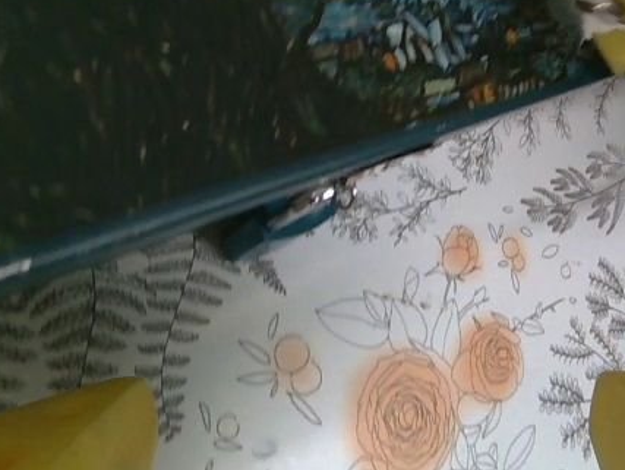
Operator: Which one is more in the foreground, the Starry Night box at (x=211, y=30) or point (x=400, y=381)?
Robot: In the comparison between the Starry Night box at (x=211, y=30) and point (x=400, y=381), the closer to the camera is the Starry Night box at (x=211, y=30).
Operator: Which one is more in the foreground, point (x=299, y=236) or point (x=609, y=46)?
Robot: In the comparison between point (x=299, y=236) and point (x=609, y=46), the closer to the camera is point (x=609, y=46).
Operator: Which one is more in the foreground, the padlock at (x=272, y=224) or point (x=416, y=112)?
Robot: In the comparison between the padlock at (x=272, y=224) and point (x=416, y=112), the closer to the camera is point (x=416, y=112).
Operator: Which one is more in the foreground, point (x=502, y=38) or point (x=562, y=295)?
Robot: In the comparison between point (x=502, y=38) and point (x=562, y=295), the closer to the camera is point (x=502, y=38).
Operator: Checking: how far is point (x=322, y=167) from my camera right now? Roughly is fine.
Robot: Seen from the camera, point (x=322, y=167) lies at a depth of 85mm.
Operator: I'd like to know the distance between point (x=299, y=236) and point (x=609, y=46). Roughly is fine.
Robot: The segment joining point (x=299, y=236) and point (x=609, y=46) has a length of 94mm.
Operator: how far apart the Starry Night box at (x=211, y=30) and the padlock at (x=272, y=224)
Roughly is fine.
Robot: The distance separating the Starry Night box at (x=211, y=30) and the padlock at (x=272, y=224) is roughly 57mm.
